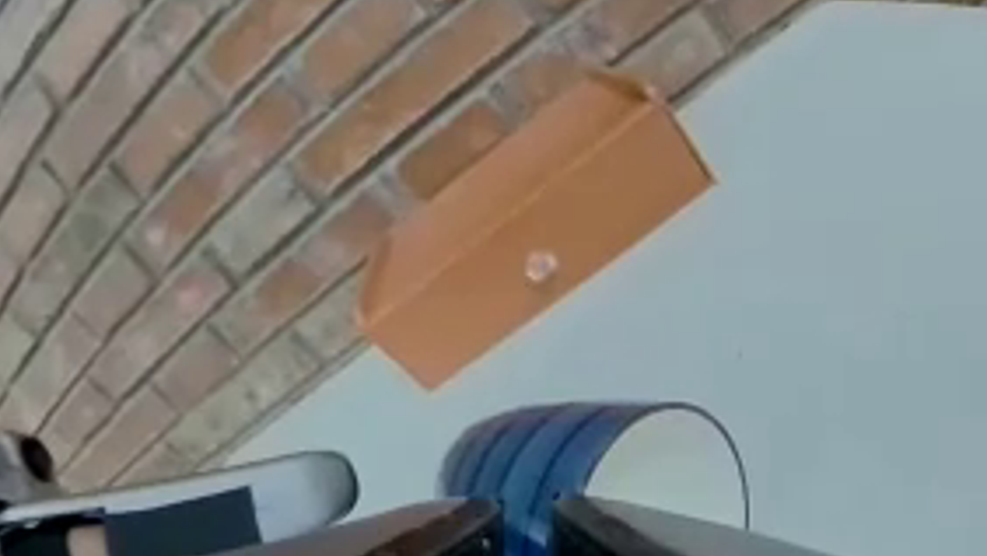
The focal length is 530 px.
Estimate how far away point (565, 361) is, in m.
0.292
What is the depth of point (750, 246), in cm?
25.9
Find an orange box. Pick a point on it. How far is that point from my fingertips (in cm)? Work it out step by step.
Where the fingertips would meet: pixel (476, 493), depth ≈ 10.7 cm
Orange box: pixel (603, 166), depth ≈ 30.8 cm
Ahead = object depth − fingertip depth = 30.8 − 10.7 = 20.1 cm
Right of the fingertips ≈ 6.2 cm
Down from the fingertips ≈ -9.9 cm
Straight-line distance = √(ahead² + right² + down²) = √(20.1² + 6.2² + (-9.9)²) = 23.2 cm
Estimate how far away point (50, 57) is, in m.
0.369
